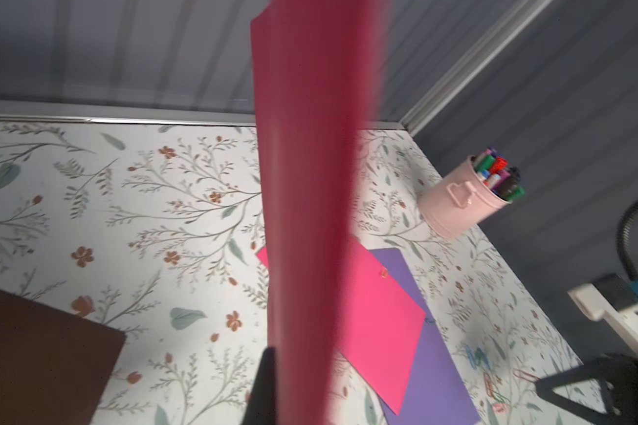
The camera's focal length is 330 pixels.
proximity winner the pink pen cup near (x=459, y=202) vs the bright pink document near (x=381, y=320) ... the bright pink document
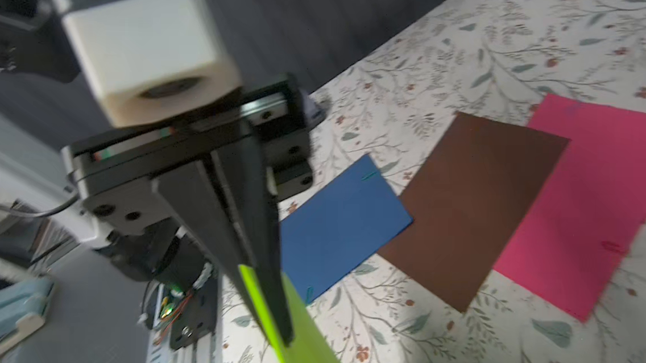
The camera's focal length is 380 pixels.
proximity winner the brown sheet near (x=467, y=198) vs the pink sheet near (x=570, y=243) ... the pink sheet
